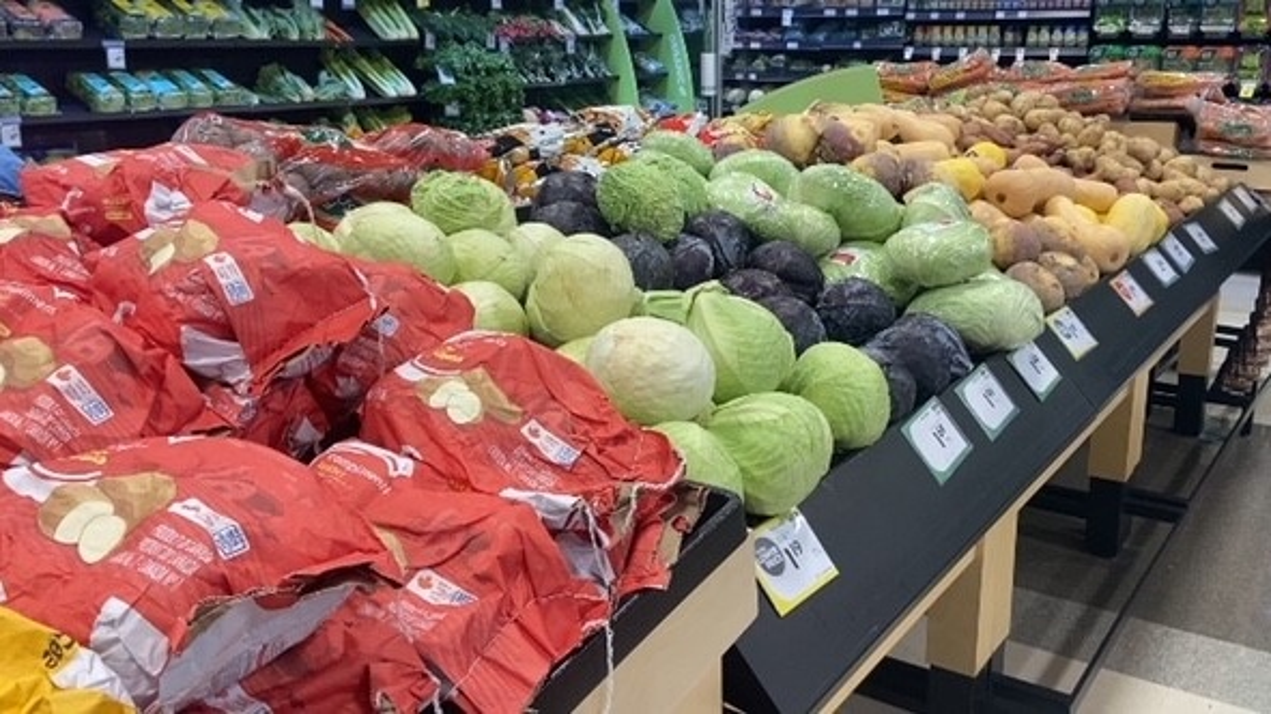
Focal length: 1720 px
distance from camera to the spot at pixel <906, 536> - 241 centimeters
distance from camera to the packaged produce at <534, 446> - 180 centimeters
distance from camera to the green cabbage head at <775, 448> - 218 centimeters
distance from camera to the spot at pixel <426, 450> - 180 centimeters
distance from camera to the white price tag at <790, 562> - 219 centimeters
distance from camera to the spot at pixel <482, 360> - 186 centimeters
